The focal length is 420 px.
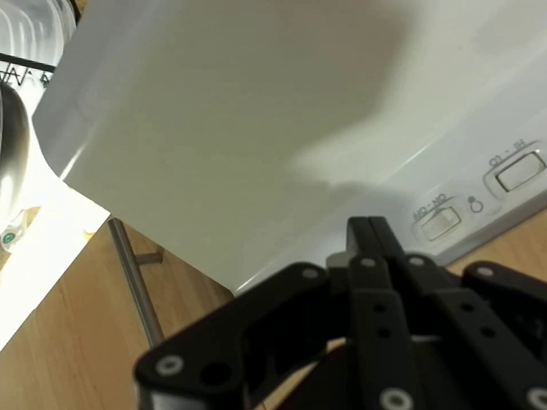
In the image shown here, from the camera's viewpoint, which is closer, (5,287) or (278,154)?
(278,154)

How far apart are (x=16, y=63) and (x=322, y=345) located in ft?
1.919

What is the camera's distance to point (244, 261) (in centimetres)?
29.2

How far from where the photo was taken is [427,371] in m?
0.084

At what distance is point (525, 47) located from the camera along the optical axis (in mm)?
188

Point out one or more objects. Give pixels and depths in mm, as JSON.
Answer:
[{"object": "fan switch", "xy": [521, 170], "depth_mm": 196}]

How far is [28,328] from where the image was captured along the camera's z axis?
56.9cm

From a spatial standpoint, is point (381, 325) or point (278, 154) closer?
point (381, 325)

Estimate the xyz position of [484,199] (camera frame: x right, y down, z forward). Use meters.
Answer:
(0.107, -0.003, 0.207)

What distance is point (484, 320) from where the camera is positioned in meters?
0.091

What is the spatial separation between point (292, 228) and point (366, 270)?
14.8cm

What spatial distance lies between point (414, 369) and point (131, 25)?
0.157 m

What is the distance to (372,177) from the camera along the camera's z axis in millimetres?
241

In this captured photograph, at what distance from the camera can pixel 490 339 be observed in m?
0.084

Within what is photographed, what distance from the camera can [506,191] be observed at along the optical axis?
200 mm

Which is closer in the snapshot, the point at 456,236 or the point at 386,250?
the point at 386,250

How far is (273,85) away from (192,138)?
0.155 feet

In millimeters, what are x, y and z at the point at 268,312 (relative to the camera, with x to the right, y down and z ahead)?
(-1, 26, 102)
